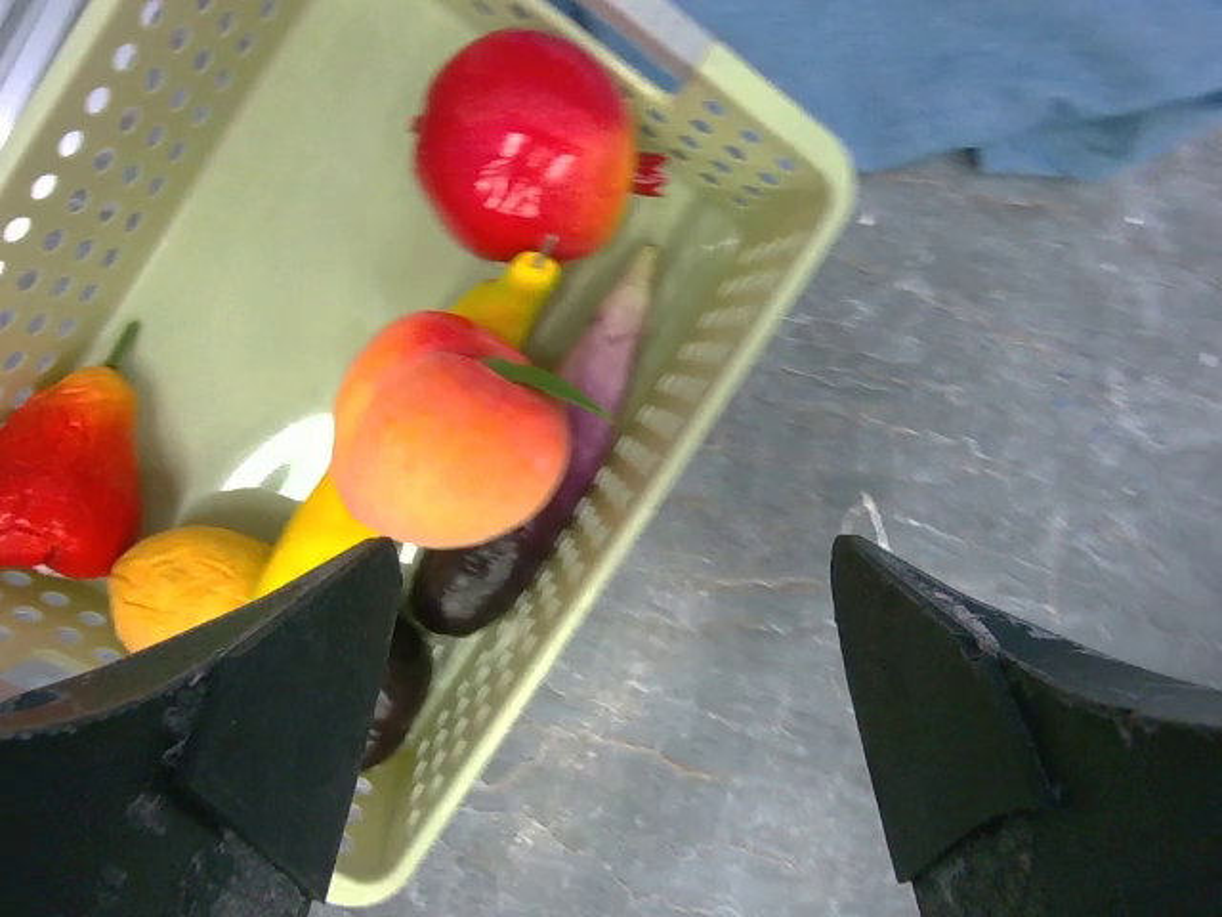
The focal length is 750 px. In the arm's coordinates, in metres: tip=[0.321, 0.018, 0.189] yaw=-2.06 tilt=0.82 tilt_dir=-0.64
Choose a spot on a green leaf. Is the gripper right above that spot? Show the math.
Green leaf: at (541, 381)
Where the gripper would land: (558, 485)
Gap right in the picture ≈ -0.009 m
Gap up in the picture ≈ 0.037 m
Picture right, in the arm's axes = (cos(yaw), sin(yaw)) = (cos(-2.06), sin(-2.06)) = (-0.470, -0.883)
Picture up, in the arm's axes = (-sin(yaw), cos(yaw)) = (0.883, -0.470)
Move = gap right · picture right + gap up · picture up = -0.009 · (-0.470, -0.883) + 0.037 · (0.883, -0.470) = (0.037, -0.009) m
Goal = tip + move = (0.321, 0.018) + (0.037, -0.009) = (0.358, 0.009) m
Distance to move = √(0.037² + (-0.009)²) = 0.038 m
Lined up (within 0.02 m)? 0.038 ≥ 0.02, so no
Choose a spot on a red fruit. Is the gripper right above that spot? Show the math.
Red fruit: at (524, 144)
Where the gripper would land: (558, 485)
Gap right in the picture ≈ -0.014 m
Gap up in the picture ≈ 0.111 m
Picture right, in the arm's axes = (cos(yaw), sin(yaw)) = (cos(-2.06), sin(-2.06)) = (-0.470, -0.883)
Picture up, in the arm's axes = (-sin(yaw), cos(yaw)) = (0.883, -0.470)
Move = gap right · picture right + gap up · picture up = -0.014 · (-0.470, -0.883) + 0.111 · (0.883, -0.470) = (0.105, -0.040) m
Goal = tip + move = (0.321, 0.018) + (0.105, -0.040) = (0.426, -0.022) m
Distance to move = √(0.105² + (-0.040)²) = 0.112 m
Lined up (within 0.02 m)? 0.112 ≥ 0.02, so no
